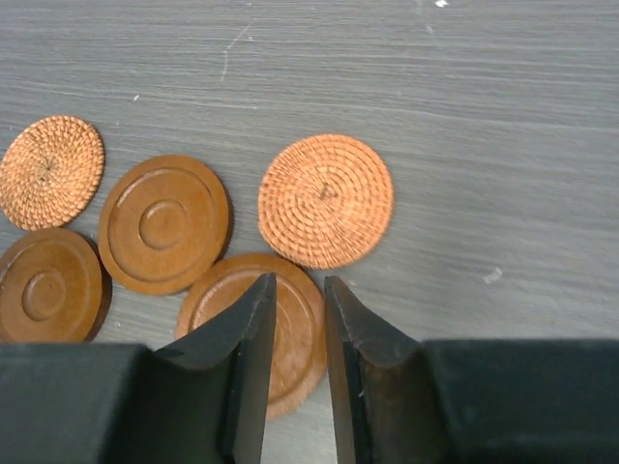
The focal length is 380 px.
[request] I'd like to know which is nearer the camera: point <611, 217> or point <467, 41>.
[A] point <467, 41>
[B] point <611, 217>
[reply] [B]
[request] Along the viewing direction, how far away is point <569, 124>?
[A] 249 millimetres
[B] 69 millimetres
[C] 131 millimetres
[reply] [A]
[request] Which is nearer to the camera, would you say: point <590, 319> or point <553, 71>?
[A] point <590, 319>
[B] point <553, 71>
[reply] [A]
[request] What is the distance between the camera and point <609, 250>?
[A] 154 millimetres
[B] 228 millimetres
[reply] [B]
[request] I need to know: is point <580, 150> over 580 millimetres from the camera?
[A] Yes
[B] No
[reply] [B]
